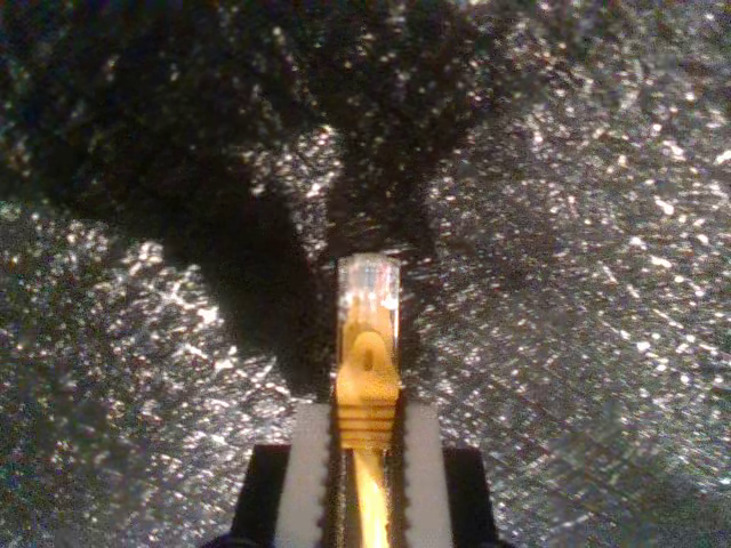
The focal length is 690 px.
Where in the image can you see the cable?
[368,378]

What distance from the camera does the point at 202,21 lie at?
0.11 meters

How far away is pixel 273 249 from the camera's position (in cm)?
13.4

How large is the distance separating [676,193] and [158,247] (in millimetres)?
106

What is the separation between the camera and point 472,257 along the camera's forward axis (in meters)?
0.15

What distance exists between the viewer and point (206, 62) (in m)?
0.11

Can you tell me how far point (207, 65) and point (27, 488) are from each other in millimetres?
102

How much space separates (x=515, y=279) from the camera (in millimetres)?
151

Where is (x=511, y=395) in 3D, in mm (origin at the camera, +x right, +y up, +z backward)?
(33, -30, -170)

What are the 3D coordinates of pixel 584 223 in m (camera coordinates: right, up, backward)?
(0.044, 0.010, -0.147)

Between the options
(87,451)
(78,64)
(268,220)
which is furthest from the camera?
(87,451)

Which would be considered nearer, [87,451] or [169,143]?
[169,143]

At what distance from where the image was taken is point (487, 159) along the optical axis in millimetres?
134

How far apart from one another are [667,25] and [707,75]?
0.01 metres

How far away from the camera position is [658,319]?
6.52 inches

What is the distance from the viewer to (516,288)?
0.15 meters

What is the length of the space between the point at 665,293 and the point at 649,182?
3.1cm

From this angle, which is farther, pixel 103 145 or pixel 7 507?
pixel 7 507
